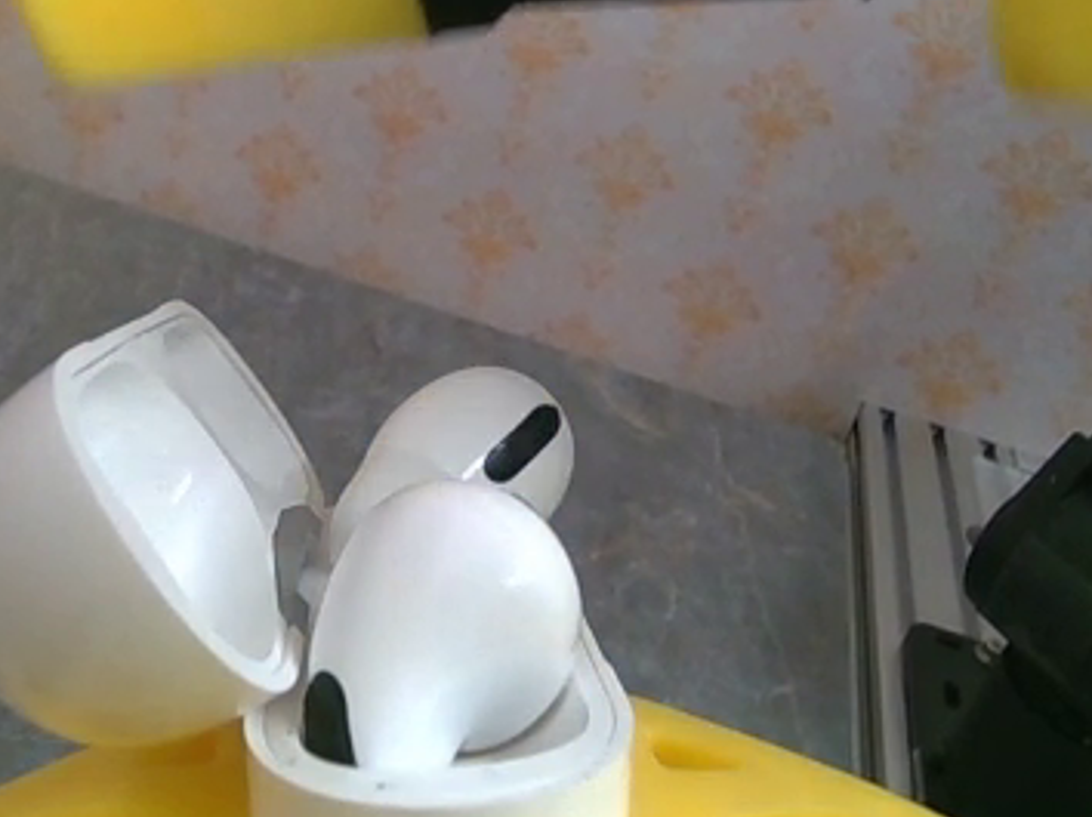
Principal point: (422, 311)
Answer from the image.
Report x, y, z in inches for the white earbud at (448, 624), relative to the camera, with axes x right, y up, z forward. Answer: [0.1, -0.6, 2.5]
